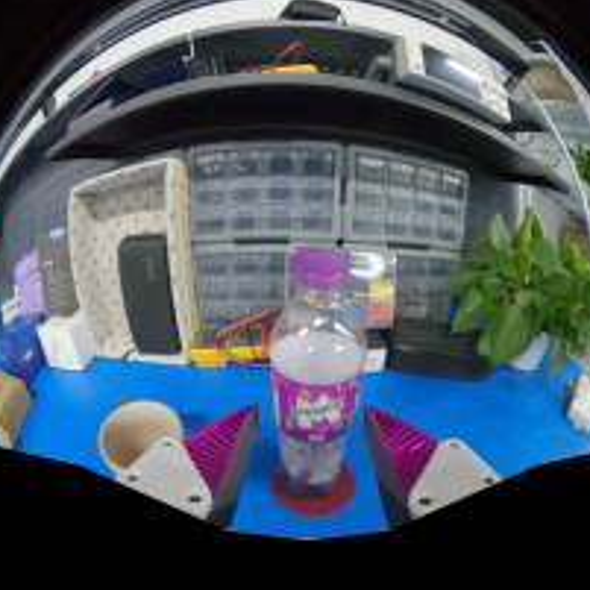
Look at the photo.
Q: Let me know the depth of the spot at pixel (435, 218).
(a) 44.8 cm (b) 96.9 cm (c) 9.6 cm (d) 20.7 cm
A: a
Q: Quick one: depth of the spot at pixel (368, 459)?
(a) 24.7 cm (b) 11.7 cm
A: a
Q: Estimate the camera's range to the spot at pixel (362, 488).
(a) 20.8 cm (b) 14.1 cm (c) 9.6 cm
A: a
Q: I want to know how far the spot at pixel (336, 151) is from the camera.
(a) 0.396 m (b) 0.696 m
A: a
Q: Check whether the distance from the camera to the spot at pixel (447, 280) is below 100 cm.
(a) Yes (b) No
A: a
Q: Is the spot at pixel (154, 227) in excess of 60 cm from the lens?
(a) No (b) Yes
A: a
